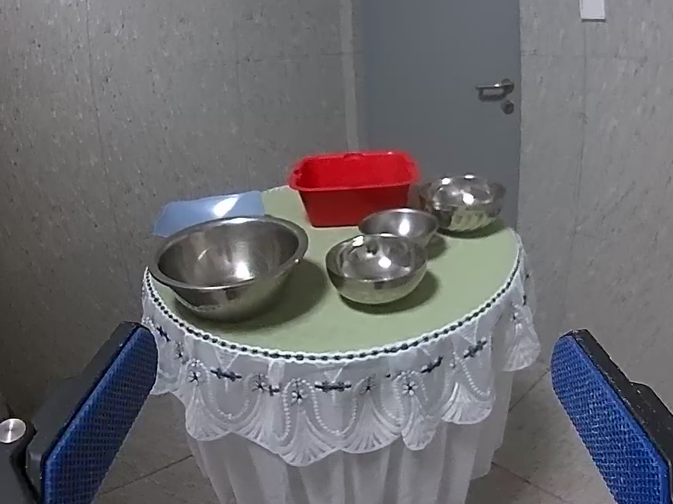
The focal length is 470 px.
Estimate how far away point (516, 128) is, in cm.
165.7
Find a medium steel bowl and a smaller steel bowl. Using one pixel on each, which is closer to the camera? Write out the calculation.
Medium steel bowl: pixel (225, 268), depth ~ 62.5 cm
Smaller steel bowl: pixel (408, 216), depth ~ 71.7 cm
Compare the depths: 62.5 < 71.7
Answer: medium steel bowl
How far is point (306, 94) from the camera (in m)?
2.078
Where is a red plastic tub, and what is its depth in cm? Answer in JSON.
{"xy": [340, 189], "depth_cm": 76.4}
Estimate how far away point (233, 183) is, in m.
1.909
